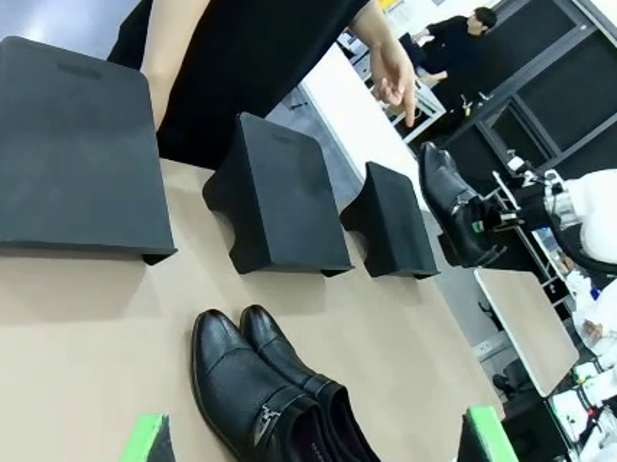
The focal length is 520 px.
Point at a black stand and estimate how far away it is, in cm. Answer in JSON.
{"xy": [383, 212], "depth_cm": 105.4}
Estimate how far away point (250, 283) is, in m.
0.754
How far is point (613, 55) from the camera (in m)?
3.886
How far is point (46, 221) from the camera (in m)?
0.449
